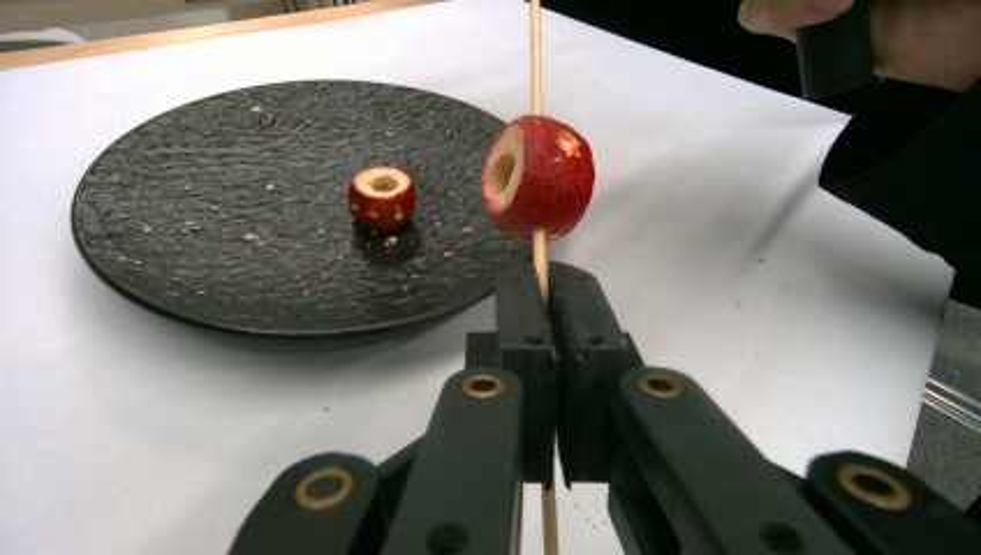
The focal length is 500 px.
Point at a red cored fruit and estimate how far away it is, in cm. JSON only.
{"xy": [540, 172], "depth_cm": 9.8}
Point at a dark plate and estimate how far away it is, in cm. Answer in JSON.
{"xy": [216, 234], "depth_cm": 21.1}
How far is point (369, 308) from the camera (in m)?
0.183
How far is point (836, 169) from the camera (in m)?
0.244
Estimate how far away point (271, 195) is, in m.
0.239
